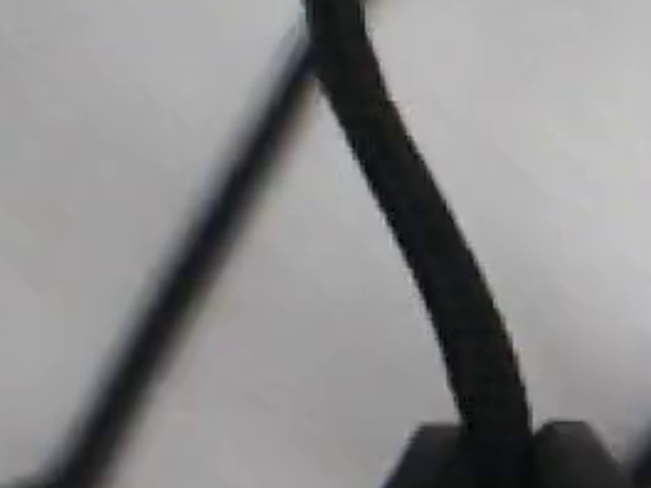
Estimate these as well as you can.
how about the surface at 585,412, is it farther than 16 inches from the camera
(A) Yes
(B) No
(B) No
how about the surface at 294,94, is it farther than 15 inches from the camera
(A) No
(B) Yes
(A) No
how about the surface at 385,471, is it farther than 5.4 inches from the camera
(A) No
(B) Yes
(B) Yes
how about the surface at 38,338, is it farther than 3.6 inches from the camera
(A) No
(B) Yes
(B) Yes
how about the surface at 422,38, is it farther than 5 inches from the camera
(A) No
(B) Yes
(B) Yes
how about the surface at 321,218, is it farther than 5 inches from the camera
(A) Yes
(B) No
(A) Yes
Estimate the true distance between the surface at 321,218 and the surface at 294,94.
0.9 inches.
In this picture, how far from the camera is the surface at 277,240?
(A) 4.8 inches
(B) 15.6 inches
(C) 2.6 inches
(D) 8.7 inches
(D) 8.7 inches
